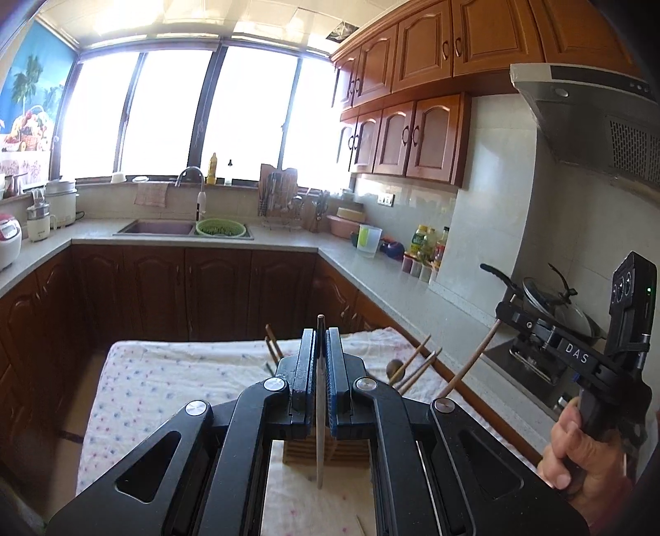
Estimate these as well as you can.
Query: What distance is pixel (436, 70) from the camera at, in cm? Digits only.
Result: 70.9
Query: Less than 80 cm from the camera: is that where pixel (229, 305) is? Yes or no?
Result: no
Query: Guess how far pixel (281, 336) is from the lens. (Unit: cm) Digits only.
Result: 151.4
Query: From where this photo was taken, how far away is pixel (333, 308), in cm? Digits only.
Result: 119.6
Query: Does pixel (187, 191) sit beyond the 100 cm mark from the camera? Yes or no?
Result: yes
